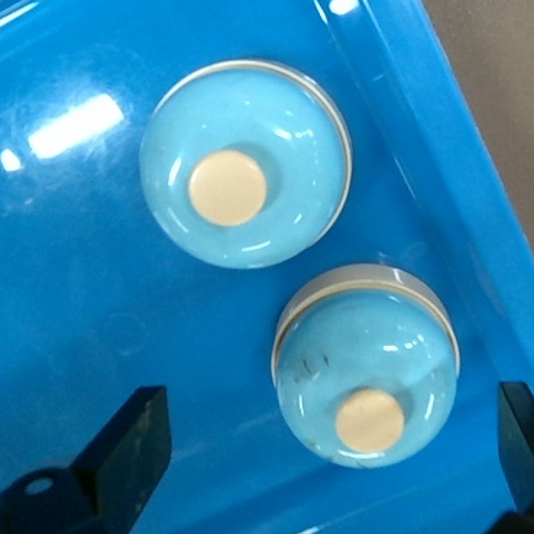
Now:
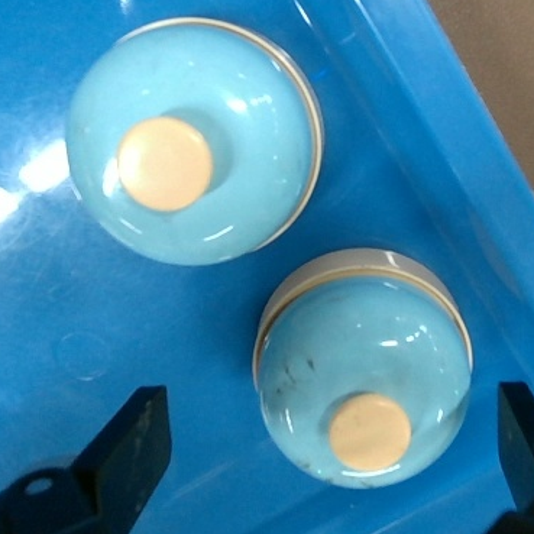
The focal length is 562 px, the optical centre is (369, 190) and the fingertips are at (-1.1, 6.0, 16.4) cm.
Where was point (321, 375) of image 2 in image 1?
[333, 370]
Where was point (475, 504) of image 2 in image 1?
[451, 491]
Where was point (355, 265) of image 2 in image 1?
[367, 279]
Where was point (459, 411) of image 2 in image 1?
[444, 409]
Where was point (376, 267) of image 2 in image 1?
[385, 282]
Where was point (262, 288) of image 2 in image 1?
[286, 288]
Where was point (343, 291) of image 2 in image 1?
[356, 301]
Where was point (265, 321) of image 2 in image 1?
[287, 318]
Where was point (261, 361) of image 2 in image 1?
[281, 351]
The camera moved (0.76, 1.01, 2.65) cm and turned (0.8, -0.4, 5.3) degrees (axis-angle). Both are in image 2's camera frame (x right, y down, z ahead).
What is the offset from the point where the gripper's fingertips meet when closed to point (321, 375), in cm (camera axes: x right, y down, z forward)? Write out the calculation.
In image 1: (333, 370)
Lens distortion: small
Corrected for the turn = (333, 370) rotated by (-0.8, 0.4, -5.3) degrees = (354, 381)
Parallax in x = 354 − 321 = 33 px
Pixels from centre = 354 − 369 = -15 px
Depth = (focal length × move right − pixels from centre × move ahead) ÷ parallax = (562 × 0.76 − (-15) × 2.65) ÷ 33 = (427.12 − (-39.75)) ÷ 33 = 466.87 ÷ 33 = 14.1 cm
Right of the camera = (x − centre x) × depth ÷ focal length = (321 − 369) × 14.1 ÷ 562 = -1.2 cm
Down from the camera = (y − centre y) × depth ÷ focal length = (375 − 190) × 14.1 ÷ 562 = 4.6 cm
From the fingertips = (right, down, depth) − fingertips = (-1.2, 4.6, 14.1) − (-1.1, 6.0, 16.4) = (-0.1, -1.4, -2.3) cm
Is that point where the fingertips would close? maybe
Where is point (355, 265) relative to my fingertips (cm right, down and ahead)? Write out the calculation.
In image 1: (367, 279)
Lens distortion: small, but the shift is too small to rely on once the turn is undone
Estimated depth ≈ 15.4 cm
Right of the camera = (x − centre x) × depth ÷ focal length = (355 − 369) × 15.4 ÷ 562 = -0.4 cm
Down from the camera = (y − centre y) × depth ÷ focal length = (265 − 190) × 15.4 ÷ 562 = 2.1 cm
From the fingertips = (right, down, depth) − fingertips = (-0.4, 2.1, 15.4) − (-1.1, 6.0, 16.4) = (0.7, -3.9, -1.0) cm
Is that point where the fingertips would close? no
